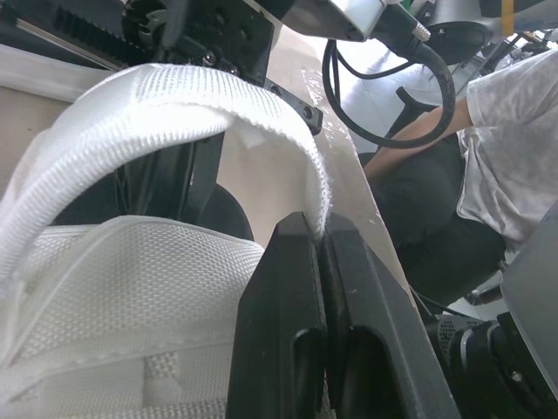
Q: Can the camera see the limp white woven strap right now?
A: yep
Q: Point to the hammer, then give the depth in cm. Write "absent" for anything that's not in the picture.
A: absent
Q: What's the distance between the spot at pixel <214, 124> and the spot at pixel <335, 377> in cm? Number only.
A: 5.2
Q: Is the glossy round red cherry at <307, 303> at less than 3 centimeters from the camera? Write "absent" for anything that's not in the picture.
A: absent
